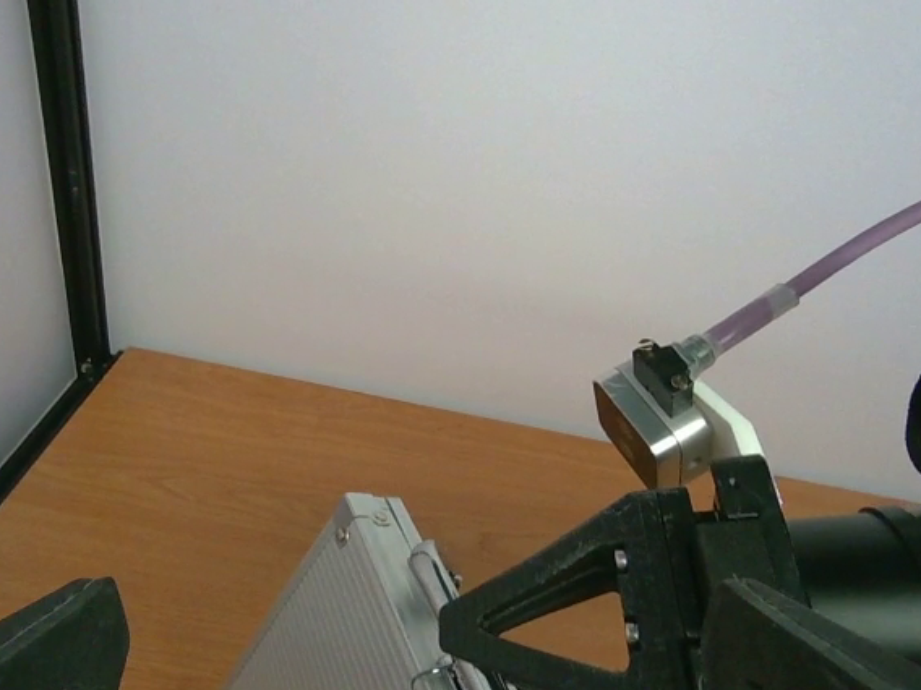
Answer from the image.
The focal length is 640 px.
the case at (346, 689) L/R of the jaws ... left
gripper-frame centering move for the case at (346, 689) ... left: 28 mm, then down: 147 mm
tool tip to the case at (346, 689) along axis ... 110 mm
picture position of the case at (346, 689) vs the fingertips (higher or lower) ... lower
